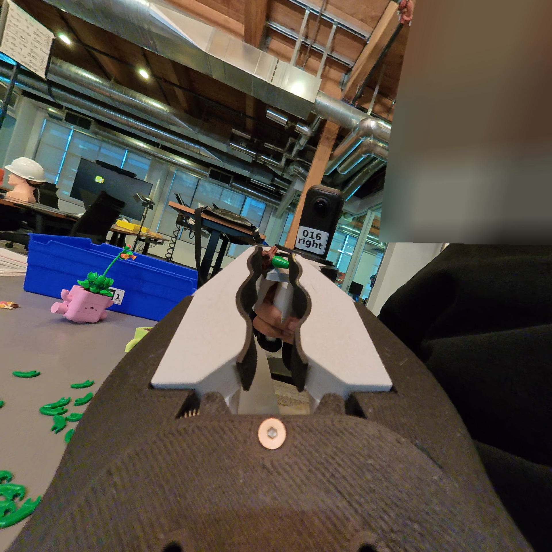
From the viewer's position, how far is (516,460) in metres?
0.14

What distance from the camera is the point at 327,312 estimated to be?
0.09 meters

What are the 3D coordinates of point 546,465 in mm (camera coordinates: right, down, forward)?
(161, 113, 138)

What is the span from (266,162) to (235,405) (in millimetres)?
4956

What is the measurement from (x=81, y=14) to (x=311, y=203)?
3.72 metres

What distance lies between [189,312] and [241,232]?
174.8 centimetres

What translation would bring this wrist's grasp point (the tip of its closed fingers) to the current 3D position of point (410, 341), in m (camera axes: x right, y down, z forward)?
(0.164, 0.095, 0.130)

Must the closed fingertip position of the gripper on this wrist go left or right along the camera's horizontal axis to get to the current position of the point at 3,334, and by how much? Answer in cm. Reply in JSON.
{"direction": "left", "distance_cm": 32.9}

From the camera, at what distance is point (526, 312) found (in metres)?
0.18

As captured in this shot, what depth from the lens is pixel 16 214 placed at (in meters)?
1.85

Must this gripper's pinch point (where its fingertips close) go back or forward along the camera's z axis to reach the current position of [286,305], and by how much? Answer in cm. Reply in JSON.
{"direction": "forward", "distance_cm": 4.3}

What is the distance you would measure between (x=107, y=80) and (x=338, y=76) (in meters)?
4.08

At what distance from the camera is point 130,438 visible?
0.05 m

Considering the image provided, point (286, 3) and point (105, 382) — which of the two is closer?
point (105, 382)

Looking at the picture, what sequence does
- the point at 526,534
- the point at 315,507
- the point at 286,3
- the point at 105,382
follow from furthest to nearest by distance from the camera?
1. the point at 286,3
2. the point at 526,534
3. the point at 105,382
4. the point at 315,507

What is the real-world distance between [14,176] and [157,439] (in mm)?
3281

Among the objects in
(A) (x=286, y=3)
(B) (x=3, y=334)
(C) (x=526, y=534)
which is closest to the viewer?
(C) (x=526, y=534)

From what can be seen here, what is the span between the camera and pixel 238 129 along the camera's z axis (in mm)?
4299

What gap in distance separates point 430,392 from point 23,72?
770.8cm

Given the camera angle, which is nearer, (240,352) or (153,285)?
(240,352)

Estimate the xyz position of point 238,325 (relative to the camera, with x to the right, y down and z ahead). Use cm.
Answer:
(-1.3, 1.7, 8.2)

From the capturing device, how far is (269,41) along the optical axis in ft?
9.07

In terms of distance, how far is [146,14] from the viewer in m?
2.10

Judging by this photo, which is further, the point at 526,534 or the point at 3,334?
the point at 3,334

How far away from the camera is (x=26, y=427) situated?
181mm

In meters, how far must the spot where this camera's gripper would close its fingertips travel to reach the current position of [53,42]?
2.76

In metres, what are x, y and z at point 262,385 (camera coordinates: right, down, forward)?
(-0.021, 0.172, 0.363)
